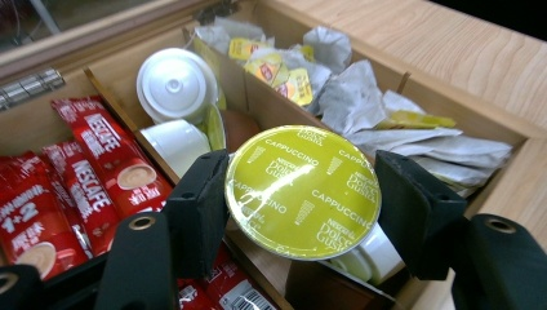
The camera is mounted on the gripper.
**Question:** From this vantage point, how far off is the wooden tea box at 450,110? Measure in millimeters.
**Answer:** 156 millimeters

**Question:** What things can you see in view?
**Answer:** I see a coffee capsule in my gripper, red Nescafé packets, more capsules, and white and yellow wrapped packets in a divided wooden box.

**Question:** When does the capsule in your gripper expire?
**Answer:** I can't tell from the photo.

**Question:** Which object, the spot at pixel 328,127 or the spot at pixel 407,20, has more distance to the camera?
**Answer:** the spot at pixel 407,20

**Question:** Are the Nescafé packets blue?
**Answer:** No, they're red.

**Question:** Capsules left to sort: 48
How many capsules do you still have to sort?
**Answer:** 48 capsules.

